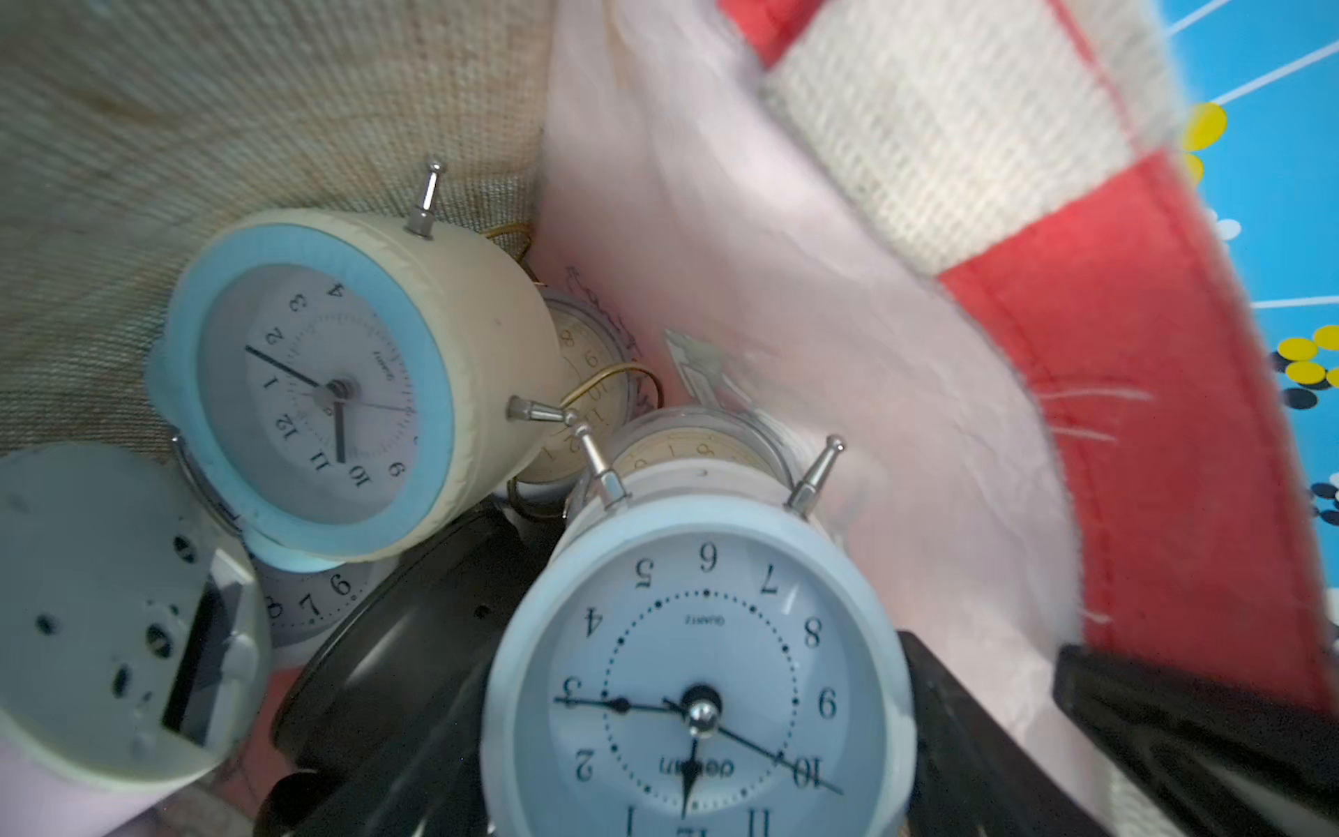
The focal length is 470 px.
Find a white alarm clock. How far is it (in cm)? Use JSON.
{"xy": [699, 681], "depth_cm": 9.3}
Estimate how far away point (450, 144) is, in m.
0.113
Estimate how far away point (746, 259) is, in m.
0.103
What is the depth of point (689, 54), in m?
0.075
